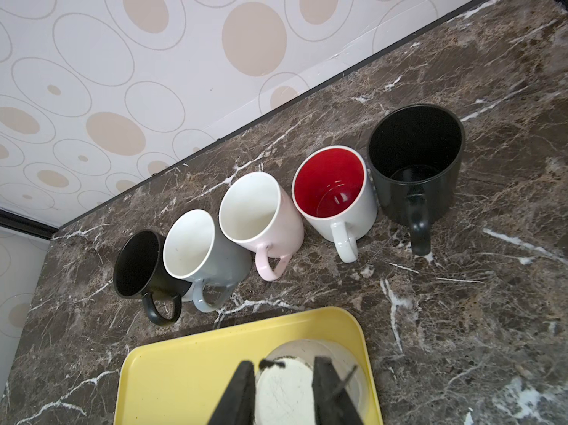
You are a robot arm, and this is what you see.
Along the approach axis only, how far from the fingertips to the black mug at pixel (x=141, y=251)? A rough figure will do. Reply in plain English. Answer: The forward offset of the black mug at pixel (x=141, y=251) from the gripper's fingertips along the gripper's axis is 26 cm.
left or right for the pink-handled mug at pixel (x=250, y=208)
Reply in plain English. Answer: The pink-handled mug at pixel (x=250, y=208) is positioned to the gripper's left.
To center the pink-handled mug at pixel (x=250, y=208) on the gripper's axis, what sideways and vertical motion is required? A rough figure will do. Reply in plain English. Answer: The sideways and vertical offset from the gripper's axis to the pink-handled mug at pixel (x=250, y=208) is 4 cm left and 4 cm down.
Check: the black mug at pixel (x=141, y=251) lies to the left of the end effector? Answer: yes
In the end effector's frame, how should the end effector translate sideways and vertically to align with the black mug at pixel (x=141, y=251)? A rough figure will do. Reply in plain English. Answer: To line the gripper up with the black mug at pixel (x=141, y=251) in its own frame, it should move 21 cm left and 11 cm down.
